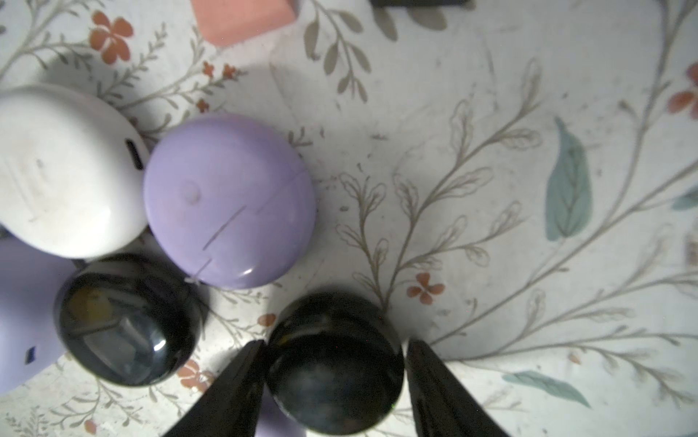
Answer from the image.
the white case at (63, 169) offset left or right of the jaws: Left: 7.6 cm
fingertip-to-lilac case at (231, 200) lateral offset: Left: 2.9 cm
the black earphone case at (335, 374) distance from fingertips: 1.9 cm
